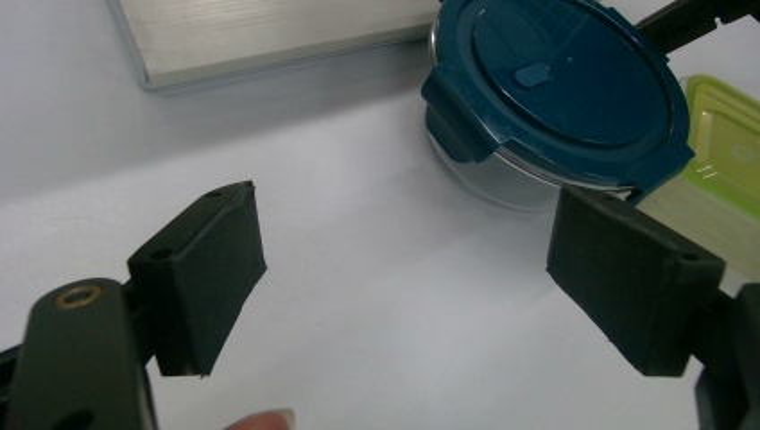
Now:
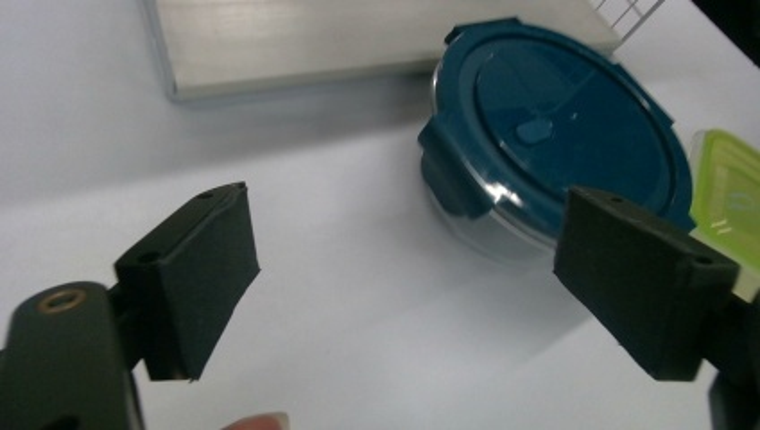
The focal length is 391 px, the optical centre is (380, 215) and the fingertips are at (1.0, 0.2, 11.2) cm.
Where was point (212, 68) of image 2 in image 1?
[184, 54]
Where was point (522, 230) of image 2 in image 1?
[526, 170]
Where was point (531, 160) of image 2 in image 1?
[531, 102]
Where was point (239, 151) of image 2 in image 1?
[229, 133]
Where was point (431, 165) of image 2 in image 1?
[435, 116]
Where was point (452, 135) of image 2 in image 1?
[453, 83]
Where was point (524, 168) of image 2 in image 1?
[525, 110]
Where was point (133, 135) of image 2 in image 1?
[110, 127]
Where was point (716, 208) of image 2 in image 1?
[701, 154]
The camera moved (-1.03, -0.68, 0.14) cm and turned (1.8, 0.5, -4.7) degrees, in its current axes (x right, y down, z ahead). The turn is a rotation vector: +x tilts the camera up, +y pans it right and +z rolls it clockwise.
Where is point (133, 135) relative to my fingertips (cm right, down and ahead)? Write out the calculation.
Match in image 1: (110, 127)
Lens distortion: small
Corrected for the turn = (110, 127) rotated by (-1.8, -0.5, 4.7) degrees = (115, 117)
Disparity in x = 115 - 133 = -18 px
Pixels from centre = 115 - 380 = -265 px
Depth = (focal length · move right - pixels from centre · move ahead) / disparity = (391 · (-1.03) - (-265) · 0.14) / (-18) = (-402.73 - (-37.1)) / (-18) = -365.63 / (-18) = 20.3 cm
Right of the camera ≈ -13.0 cm
Down from the camera ≈ -4.2 cm
From the fingertips = (right, down, depth) - fingertips = (-13.0, -4.2, 20.3) - (1.0, 0.2, 11.2) = (-14.0, -4.4, 9.1) cm
Would closing now pinch that exact spot? no
